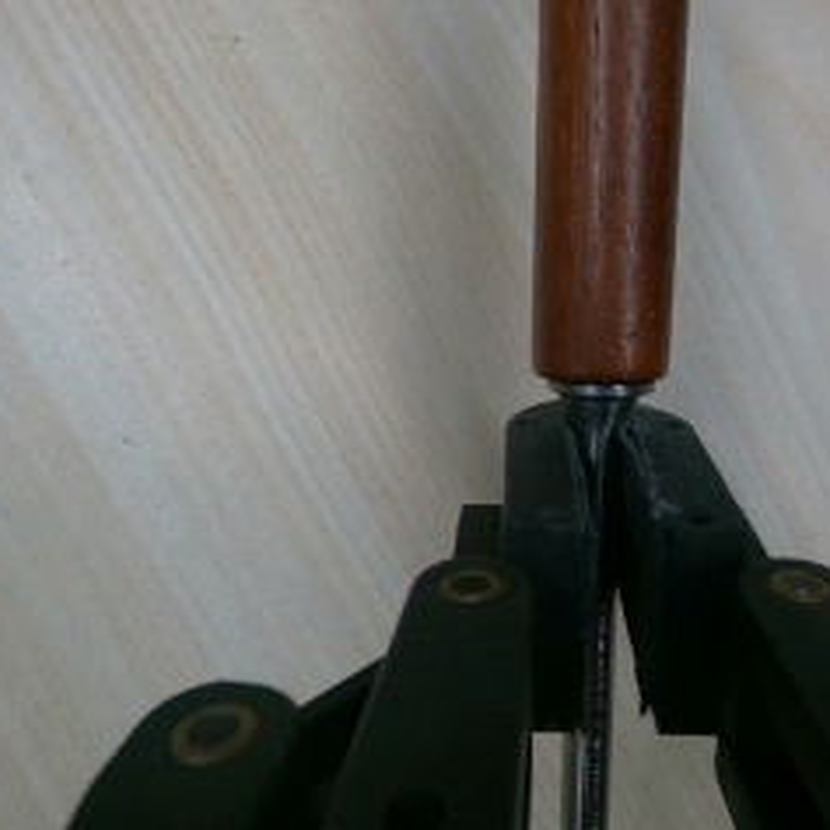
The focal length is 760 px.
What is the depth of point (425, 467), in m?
0.134
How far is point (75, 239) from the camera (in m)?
0.126
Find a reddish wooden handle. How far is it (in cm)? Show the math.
Location: (607, 40)
Endpoints: (536, 190), (676, 193)
Size in the image = sqrt((676 - 536)^2 + (193 - 190)^2) = 140 px
True size ≈ 1.6 cm
Depth = focal length * true size / size in the image = 760 * 1.6 / 140 = 8.7 cm
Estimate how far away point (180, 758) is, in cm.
5.4
